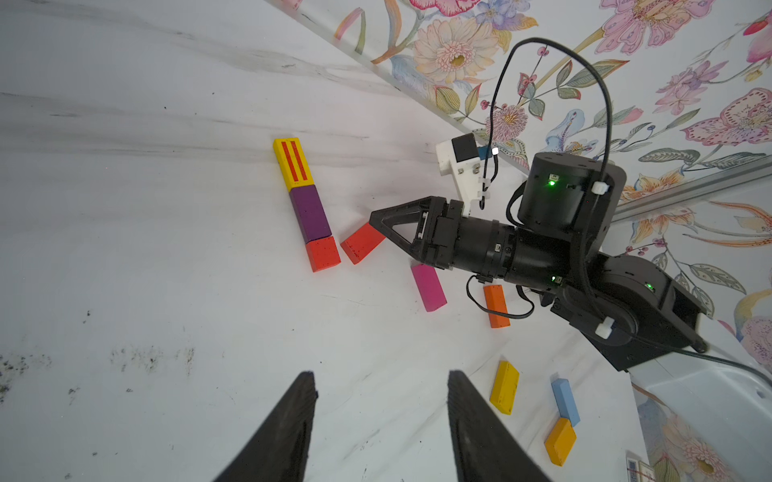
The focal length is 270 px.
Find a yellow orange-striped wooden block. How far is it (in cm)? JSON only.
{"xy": [288, 149], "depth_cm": 31.0}
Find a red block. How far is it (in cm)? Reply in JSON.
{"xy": [323, 248], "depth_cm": 29.6}
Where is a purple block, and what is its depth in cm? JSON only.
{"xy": [306, 203], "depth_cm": 30.3}
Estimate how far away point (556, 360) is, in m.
0.480
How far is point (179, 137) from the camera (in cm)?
26.8
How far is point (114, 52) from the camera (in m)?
0.259
